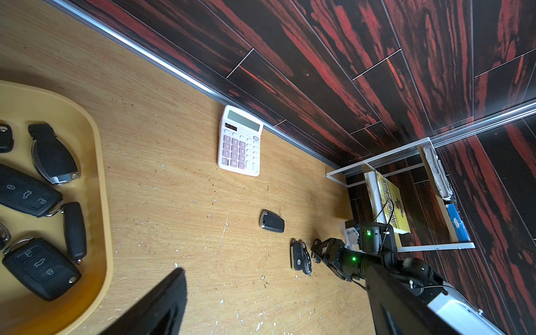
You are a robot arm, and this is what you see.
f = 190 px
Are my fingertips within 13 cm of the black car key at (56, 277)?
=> no
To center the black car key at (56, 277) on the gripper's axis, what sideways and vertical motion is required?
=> left: 24.6 cm; down: 10.9 cm
